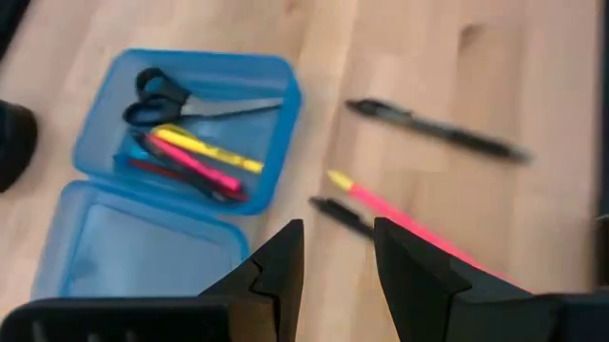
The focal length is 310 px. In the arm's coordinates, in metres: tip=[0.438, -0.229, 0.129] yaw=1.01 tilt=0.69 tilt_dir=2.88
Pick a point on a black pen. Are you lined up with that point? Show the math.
Black pen: at (335, 214)
Spot straight below the gripper: (363, 250)
Gap right in the picture ≈ -0.018 m
Gap up in the picture ≈ 0.027 m
Picture right, in the arm's axes = (cos(yaw), sin(yaw)) = (cos(1.01), sin(1.01)) = (0.532, 0.847)
Picture up, in the arm's axes = (-sin(yaw), cos(yaw)) = (-0.847, 0.532)
Move = gap right × picture right + gap up × picture up = -0.018 × (0.532, 0.847) + 0.027 × (-0.847, 0.532) = (-0.032, -0.001) m
Goal = tip + move = (0.438, -0.229) + (-0.032, -0.001) = (0.406, -0.230) m
Length of the move = √((-0.032)² + (-0.001)²) = 0.032 m
Lined up (within 0.02 m)? 0.032 ≥ 0.02, so no
